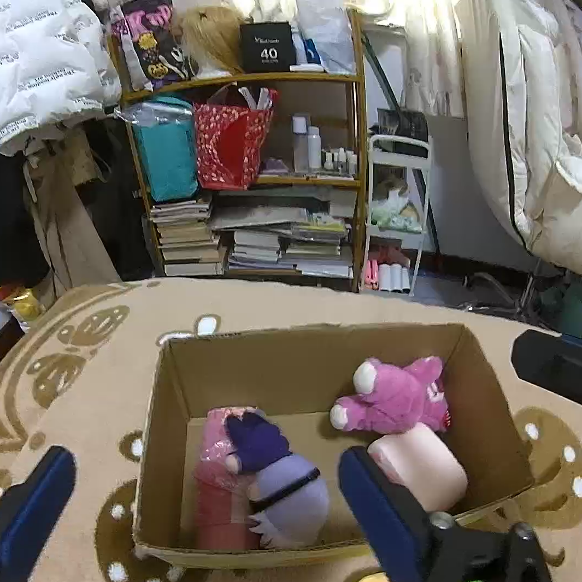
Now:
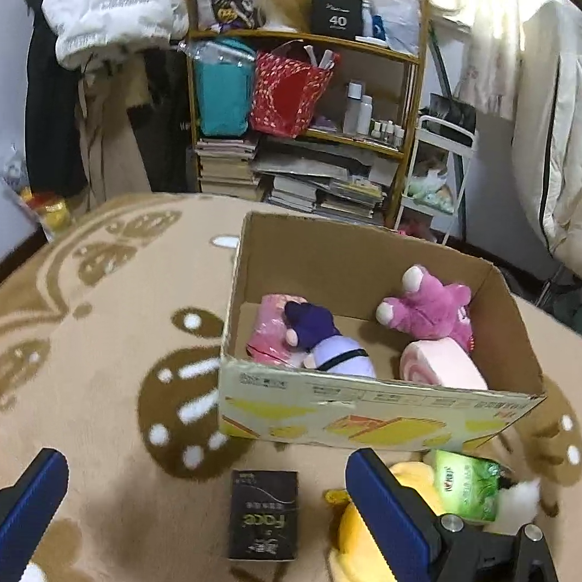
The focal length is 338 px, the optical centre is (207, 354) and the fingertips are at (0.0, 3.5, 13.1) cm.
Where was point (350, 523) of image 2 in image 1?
out of view
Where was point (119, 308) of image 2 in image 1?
[71, 435]
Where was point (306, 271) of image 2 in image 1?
[247, 380]
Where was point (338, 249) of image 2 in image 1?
[274, 358]
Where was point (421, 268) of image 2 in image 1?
[374, 363]
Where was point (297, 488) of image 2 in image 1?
out of view
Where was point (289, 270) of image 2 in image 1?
[227, 386]
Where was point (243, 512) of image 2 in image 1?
out of view
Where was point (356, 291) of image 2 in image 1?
[307, 388]
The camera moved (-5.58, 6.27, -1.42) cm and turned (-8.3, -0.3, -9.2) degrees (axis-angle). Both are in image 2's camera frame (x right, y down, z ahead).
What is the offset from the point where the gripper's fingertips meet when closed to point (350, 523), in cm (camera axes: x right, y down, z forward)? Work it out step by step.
In image 1: out of view, so can't triangulate
Depth by eye ≈ 18.8 cm
Right of the camera ≈ 9.4 cm
Down from the camera ≈ 11.1 cm
From the fingertips = (right, down, depth) − fingertips = (9.4, 11.1, 18.8) − (0.0, 3.5, 13.1) = (9.4, 7.6, 5.7) cm
Would the fingertips close on that exact spot? no
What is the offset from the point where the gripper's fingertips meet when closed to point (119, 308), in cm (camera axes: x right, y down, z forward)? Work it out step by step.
In image 1: (71, 435)
Lens distortion: too large to triangulate
Depth by eye ≈ 34.6 cm
Right of the camera ≈ -9.3 cm
Down from the camera ≈ -4.9 cm
From the fingertips = (right, down, depth) − fingertips = (-9.3, -4.9, 34.6) − (0.0, 3.5, 13.1) = (-9.3, -8.4, 21.5) cm
Would the fingertips close on that exact spot? no
